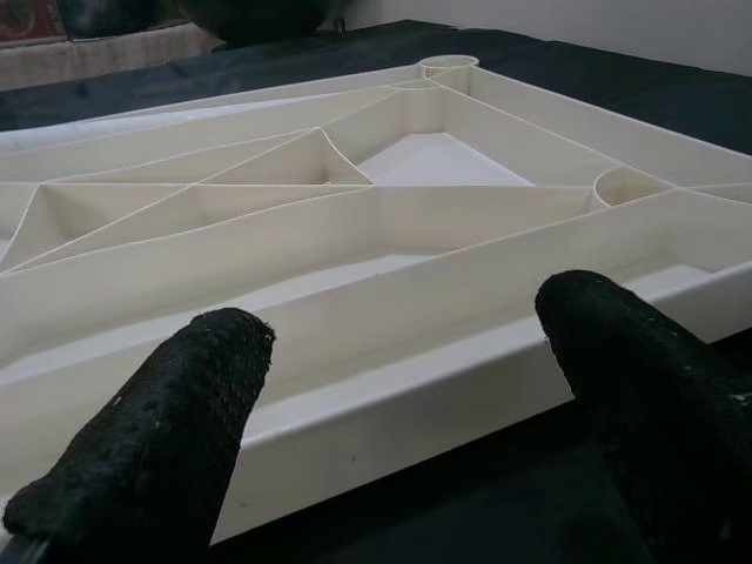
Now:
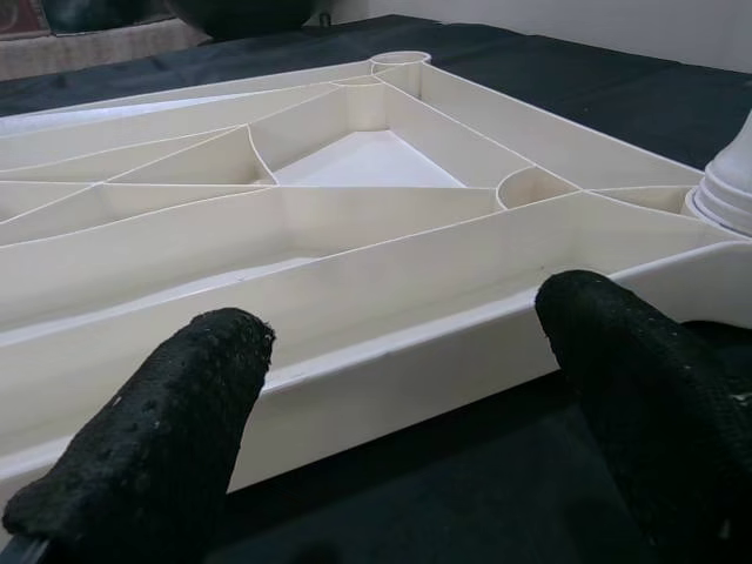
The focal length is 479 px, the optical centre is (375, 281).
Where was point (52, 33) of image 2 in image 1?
[68, 39]
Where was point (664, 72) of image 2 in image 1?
[689, 79]
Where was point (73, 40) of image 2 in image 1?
[89, 46]
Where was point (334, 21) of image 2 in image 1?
[348, 27]
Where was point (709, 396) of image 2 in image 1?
on the gripper
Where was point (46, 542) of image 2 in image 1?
on the gripper
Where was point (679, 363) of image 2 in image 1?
on the gripper
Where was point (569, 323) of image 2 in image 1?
on the gripper
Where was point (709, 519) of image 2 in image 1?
on the gripper
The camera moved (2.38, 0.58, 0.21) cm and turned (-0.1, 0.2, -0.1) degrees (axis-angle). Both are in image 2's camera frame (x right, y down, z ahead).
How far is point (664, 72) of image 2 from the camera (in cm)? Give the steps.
In image 1: (689, 79)
Lens distortion: small
Without the rotation = (689, 79) rotated by (0.1, -0.2, 0.1) degrees = (687, 79)
Shift in x = 687 - 664 = 23 px
Pixels from centre = 687 - 375 = 312 px
Depth = (focal length × move right - pixels from centre × move ahead) / shift = (479 × 2.38 - 312 × 0.21) / 23 = (1140.02 - 65.52) / 23 = 1074.5 / 23 = 46.7 cm
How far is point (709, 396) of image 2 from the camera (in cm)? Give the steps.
In image 1: it moves with the camera, so can't triangulate
Estimated depth ≈ 6.0 cm
